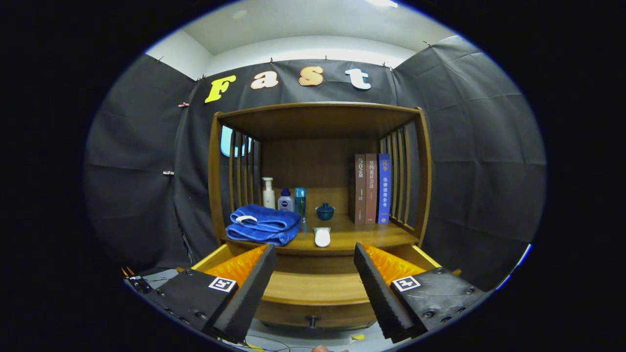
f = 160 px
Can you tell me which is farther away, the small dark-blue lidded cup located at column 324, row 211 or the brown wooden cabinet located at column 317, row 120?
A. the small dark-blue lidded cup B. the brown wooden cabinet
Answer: A. the small dark-blue lidded cup
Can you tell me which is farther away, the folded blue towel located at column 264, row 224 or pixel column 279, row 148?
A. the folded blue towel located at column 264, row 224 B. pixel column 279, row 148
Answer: B. pixel column 279, row 148
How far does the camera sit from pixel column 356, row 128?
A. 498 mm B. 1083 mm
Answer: A. 498 mm
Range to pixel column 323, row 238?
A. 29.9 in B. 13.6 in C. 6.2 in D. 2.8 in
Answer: B. 13.6 in
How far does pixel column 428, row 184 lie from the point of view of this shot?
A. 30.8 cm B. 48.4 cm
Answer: A. 30.8 cm
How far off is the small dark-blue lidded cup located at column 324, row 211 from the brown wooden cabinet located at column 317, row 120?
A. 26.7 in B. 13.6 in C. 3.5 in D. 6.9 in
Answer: B. 13.6 in
